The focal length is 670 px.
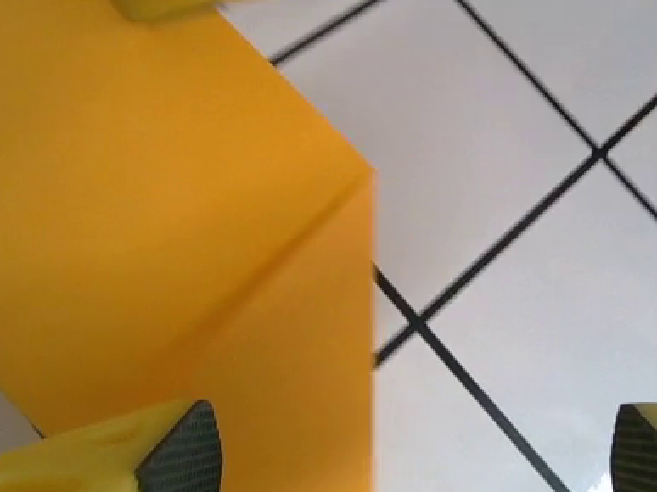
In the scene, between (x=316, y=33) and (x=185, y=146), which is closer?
(x=185, y=146)

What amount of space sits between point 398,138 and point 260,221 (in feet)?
0.28

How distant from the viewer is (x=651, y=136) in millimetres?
252

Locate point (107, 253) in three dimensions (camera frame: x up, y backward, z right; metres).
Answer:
(-0.001, -0.164, -0.051)

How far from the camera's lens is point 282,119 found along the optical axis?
0.16 meters

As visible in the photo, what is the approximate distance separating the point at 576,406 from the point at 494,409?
2.9 centimetres

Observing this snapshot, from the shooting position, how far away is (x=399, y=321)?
218mm

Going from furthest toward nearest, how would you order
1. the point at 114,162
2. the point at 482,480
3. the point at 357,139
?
the point at 357,139
the point at 482,480
the point at 114,162

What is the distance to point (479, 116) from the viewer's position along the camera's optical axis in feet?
0.79

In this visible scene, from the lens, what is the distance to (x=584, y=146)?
0.25 m

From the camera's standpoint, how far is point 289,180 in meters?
0.17

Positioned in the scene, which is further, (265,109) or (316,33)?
(316,33)

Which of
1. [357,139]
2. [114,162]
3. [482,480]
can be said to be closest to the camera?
[114,162]

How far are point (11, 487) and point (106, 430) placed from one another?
0.01 metres

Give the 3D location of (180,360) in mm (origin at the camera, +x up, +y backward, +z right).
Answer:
(-27, -169, -35)

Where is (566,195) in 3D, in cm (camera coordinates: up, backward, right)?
(1.8, -23.9, 8.8)

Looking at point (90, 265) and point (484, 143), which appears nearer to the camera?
point (90, 265)

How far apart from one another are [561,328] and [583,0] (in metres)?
0.14

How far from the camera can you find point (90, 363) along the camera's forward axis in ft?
0.56

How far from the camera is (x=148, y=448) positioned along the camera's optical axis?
0.08 meters

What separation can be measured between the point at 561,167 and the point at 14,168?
7.01 inches

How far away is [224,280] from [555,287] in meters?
0.12

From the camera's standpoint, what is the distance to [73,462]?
79 mm
